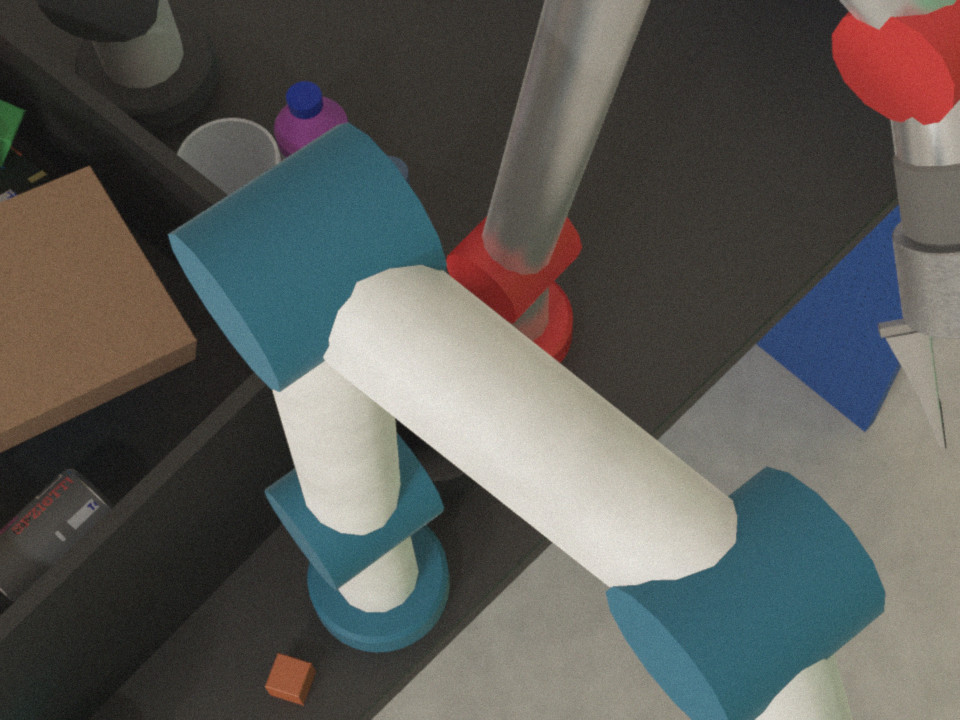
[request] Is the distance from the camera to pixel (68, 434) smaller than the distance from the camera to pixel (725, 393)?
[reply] Yep.
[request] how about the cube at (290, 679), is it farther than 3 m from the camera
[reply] Nope.
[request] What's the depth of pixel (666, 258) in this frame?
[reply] 1.35 m.
